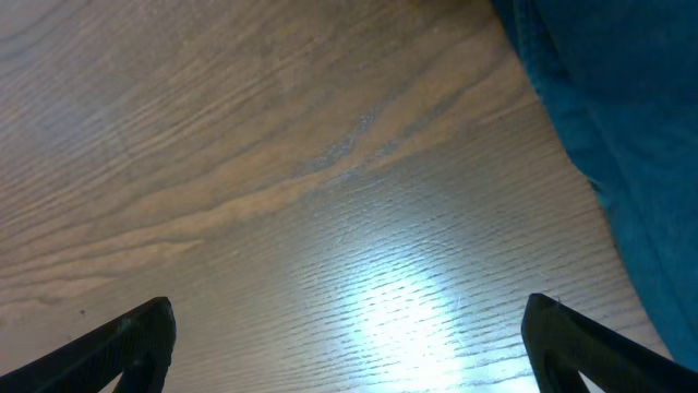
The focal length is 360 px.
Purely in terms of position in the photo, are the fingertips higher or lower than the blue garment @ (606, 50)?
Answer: lower
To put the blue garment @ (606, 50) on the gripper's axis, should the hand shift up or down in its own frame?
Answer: up
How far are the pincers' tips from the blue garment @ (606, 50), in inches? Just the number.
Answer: 7.2
